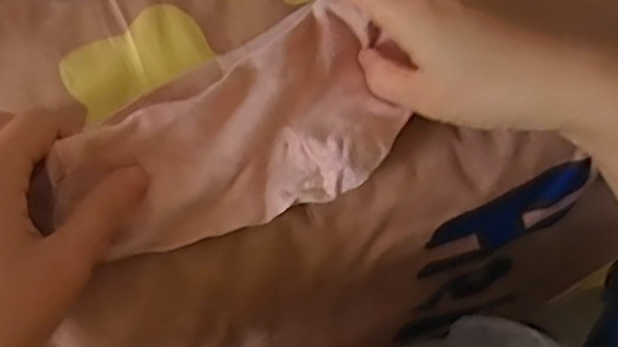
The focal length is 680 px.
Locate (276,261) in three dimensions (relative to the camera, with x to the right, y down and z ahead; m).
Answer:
(-0.016, 0.045, 0.345)

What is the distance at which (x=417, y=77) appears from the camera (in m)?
0.326

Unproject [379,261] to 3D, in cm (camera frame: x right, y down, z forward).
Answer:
(4.0, 4.9, 38.3)

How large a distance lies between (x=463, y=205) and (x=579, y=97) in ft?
0.321

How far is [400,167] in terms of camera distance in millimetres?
355

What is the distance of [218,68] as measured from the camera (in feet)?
1.125

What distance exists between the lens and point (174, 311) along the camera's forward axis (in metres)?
0.329

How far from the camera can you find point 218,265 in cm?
33.0

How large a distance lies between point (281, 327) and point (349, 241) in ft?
0.226

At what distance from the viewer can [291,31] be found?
0.348 meters

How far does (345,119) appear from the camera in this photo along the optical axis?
0.336 meters

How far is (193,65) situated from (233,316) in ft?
0.438

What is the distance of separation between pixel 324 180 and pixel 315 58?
6.7 centimetres

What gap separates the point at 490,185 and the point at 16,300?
24.8cm

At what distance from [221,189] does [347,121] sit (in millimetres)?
72

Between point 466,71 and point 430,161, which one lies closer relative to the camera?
point 466,71

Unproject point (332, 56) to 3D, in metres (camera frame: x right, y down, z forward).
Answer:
(0.012, -0.061, 0.353)

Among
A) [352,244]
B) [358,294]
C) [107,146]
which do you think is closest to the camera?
[107,146]

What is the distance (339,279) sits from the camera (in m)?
0.377

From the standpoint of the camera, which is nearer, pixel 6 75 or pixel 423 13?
pixel 423 13

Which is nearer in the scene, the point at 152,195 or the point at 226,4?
the point at 152,195

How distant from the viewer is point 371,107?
13.72 inches

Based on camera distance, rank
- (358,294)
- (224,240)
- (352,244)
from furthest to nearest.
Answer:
(358,294), (352,244), (224,240)
